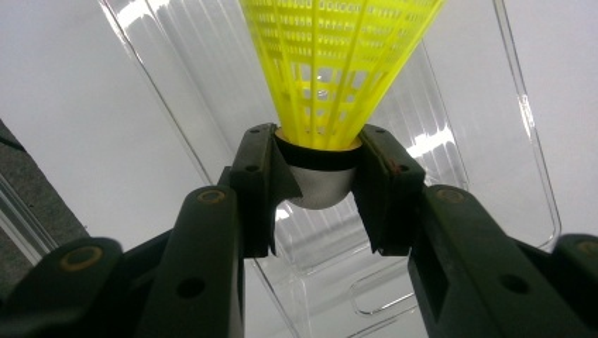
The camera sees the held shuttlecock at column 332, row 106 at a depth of 8.8 cm.
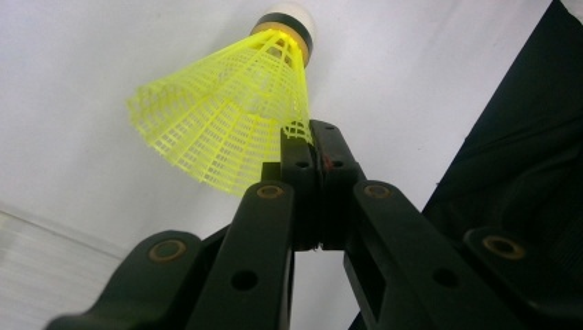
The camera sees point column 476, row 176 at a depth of 27.9 cm.
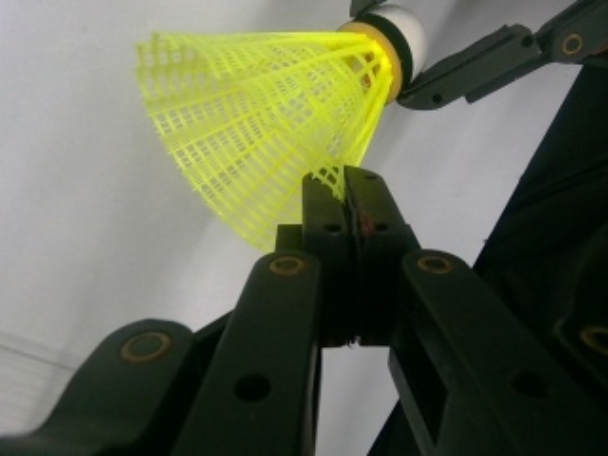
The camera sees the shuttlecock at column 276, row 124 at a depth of 10.8 cm.
